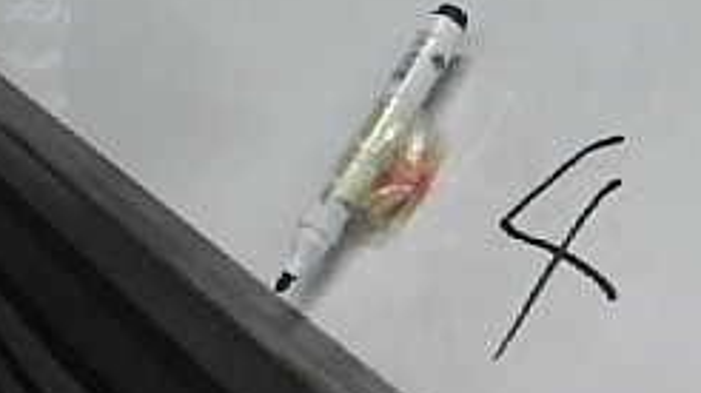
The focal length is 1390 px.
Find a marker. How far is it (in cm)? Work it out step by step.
Location: (426, 61)
Endpoints: (282, 291), (458, 8)
Size in the image = √((458 - 282)² + (291 - 8)²) = 333 px
Actual size ≈ 12.7 cm
Depth = focal length × actual size / size in the image = 1390 × 12.7 / 333 = 53.0 cm
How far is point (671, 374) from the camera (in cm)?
41.9
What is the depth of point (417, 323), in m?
0.48
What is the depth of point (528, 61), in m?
0.53
